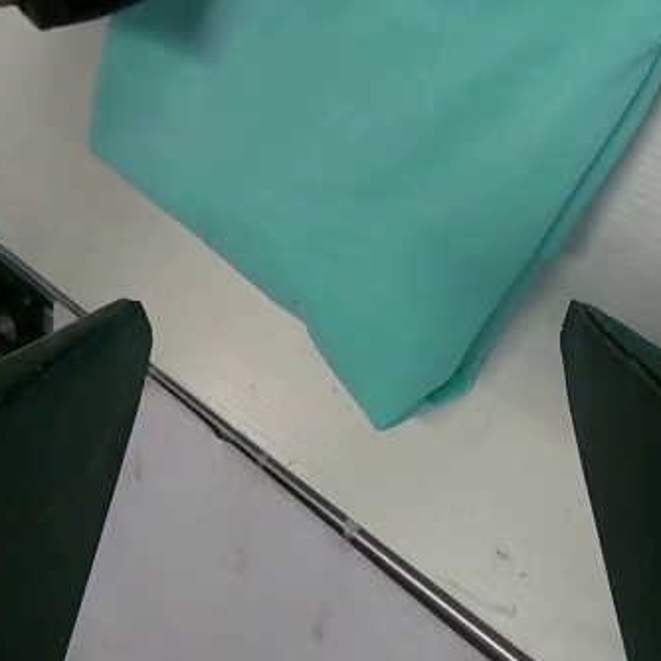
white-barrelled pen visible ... no
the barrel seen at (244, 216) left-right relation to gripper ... not in frame
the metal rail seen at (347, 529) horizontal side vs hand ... left
